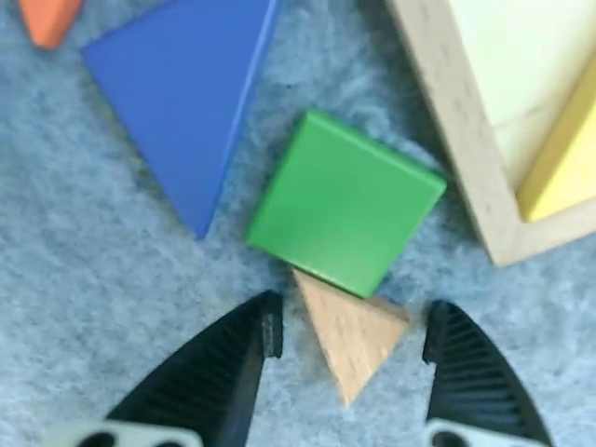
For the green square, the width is 3.4 cm.
